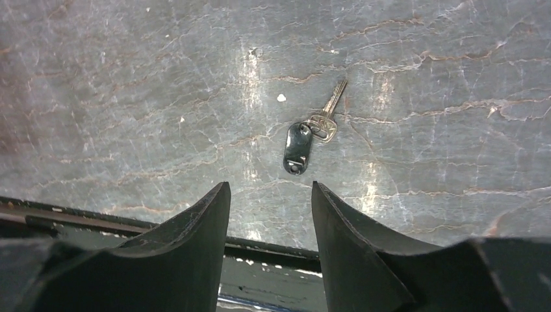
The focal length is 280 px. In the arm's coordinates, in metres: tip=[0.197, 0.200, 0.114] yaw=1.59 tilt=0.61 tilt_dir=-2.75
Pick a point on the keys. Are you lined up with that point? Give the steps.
Keys: at (297, 148)
Going straight down, the gripper lands at: (300, 141)
Offset right in the image ≈ -0.003 m
Offset up in the image ≈ -0.008 m
Image right, in the arm's axes = (cos(yaw), sin(yaw)) = (cos(1.59), sin(1.59)) = (-0.019, 1.000)
Image up, in the arm's axes = (-sin(yaw), cos(yaw)) = (-1.000, -0.019)
Move = offset right · image right + offset up · image up = -0.003 · (-0.019, 1.000) + (-0.008) · (-1.000, -0.019) = (0.008, -0.003) m
Goal = tip + move = (0.197, 0.200) + (0.008, -0.003) = (0.205, 0.197) m
Distance to move = √(0.008² + (-0.003)²) = 0.009 m
Lined up (within 0.02 m)? 0.009 < 0.02, so yes
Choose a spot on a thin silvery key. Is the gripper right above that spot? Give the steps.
Thin silvery key: at (328, 114)
Going straight down, the gripper lands at: (300, 141)
Offset right in the image ≈ 0.022 m
Offset up in the image ≈ 0.024 m
Image right, in the arm's axes = (cos(yaw), sin(yaw)) = (cos(1.59), sin(1.59)) = (-0.019, 1.000)
Image up, in the arm's axes = (-sin(yaw), cos(yaw)) = (-1.000, -0.019)
Move = offset right · image right + offset up · image up = 0.022 · (-0.019, 1.000) + 0.024 · (-1.000, -0.019) = (-0.024, 0.022) m
Goal = tip + move = (0.197, 0.200) + (-0.024, 0.022) = (0.173, 0.222) m
Distance to move = √((-0.024)² + 0.022²) = 0.033 m
Lined up (within 0.02 m)? 0.033 ≥ 0.02, so no
